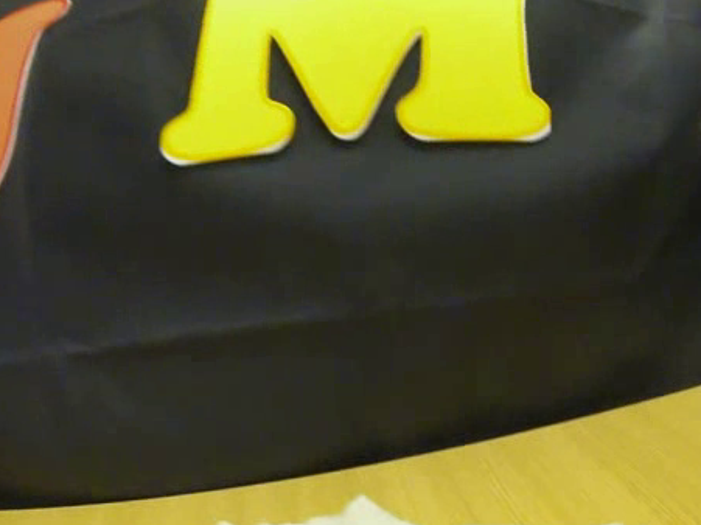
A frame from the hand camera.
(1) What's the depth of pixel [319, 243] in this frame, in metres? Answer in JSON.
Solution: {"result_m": 0.459}
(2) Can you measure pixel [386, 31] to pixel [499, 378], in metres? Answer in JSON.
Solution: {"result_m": 0.422}
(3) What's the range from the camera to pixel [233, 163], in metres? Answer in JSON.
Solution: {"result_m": 0.438}
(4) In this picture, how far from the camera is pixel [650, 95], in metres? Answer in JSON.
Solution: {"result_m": 0.463}
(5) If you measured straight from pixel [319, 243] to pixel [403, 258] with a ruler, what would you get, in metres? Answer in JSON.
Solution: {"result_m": 0.082}
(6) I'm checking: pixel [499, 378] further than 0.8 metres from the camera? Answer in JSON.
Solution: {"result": false}
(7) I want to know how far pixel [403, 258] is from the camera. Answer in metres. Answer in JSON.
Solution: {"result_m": 0.473}
